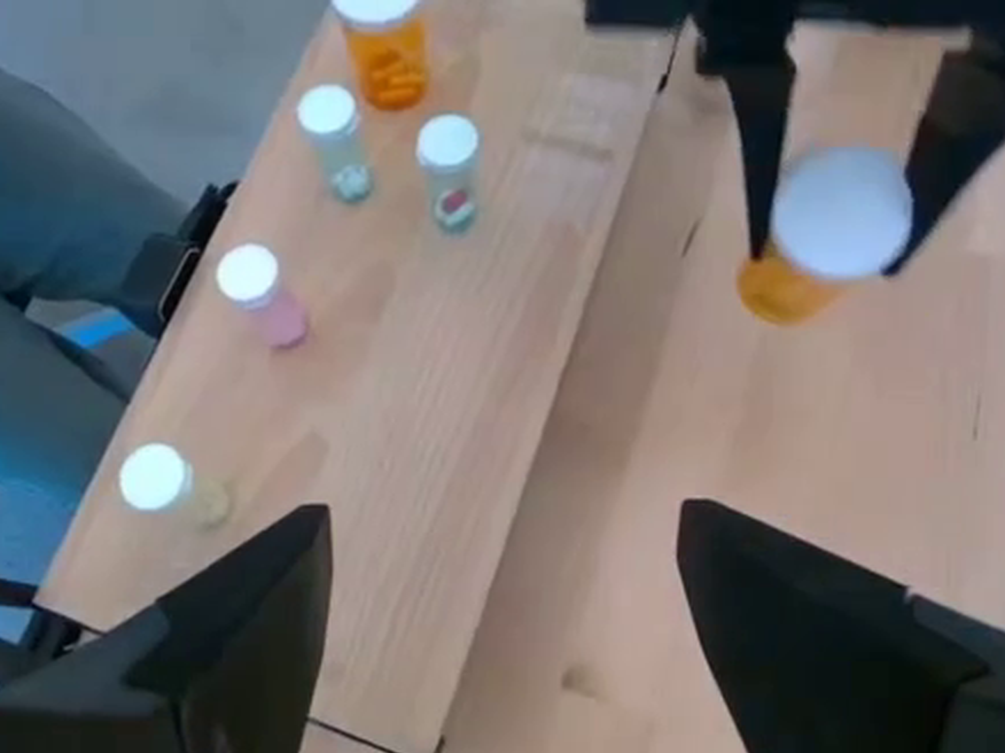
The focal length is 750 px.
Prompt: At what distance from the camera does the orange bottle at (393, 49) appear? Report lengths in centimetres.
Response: Somewhere near 36.8cm.

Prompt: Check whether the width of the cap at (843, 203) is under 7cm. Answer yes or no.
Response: yes

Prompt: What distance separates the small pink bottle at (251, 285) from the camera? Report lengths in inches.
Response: I'd estimate 12.3in.

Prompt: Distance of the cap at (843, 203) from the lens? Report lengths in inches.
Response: About 9.6in from the camera.

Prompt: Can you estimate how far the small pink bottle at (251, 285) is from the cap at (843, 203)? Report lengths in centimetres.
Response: 22.5cm or so.

